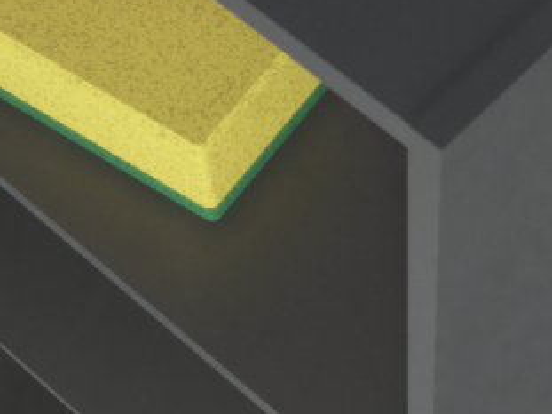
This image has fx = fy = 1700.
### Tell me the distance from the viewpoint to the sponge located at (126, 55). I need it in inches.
18.5

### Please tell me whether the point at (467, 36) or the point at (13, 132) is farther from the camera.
point at (13, 132)

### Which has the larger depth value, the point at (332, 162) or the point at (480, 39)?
point at (332, 162)

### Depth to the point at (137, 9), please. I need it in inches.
18.8

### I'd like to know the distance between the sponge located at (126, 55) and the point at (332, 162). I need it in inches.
2.6

